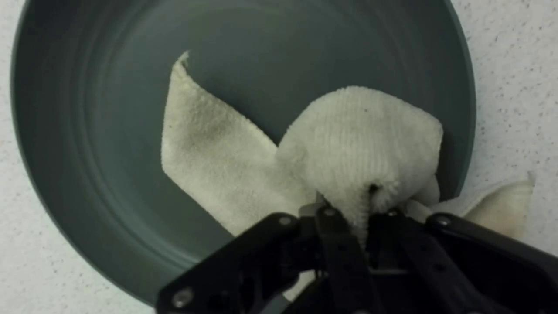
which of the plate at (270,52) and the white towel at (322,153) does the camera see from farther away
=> plate
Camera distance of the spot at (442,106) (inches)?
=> 7.4
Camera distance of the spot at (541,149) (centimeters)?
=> 19.8
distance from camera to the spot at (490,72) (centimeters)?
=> 18.8
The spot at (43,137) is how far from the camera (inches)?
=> 7.6
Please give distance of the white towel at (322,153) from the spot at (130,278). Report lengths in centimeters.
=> 15.1
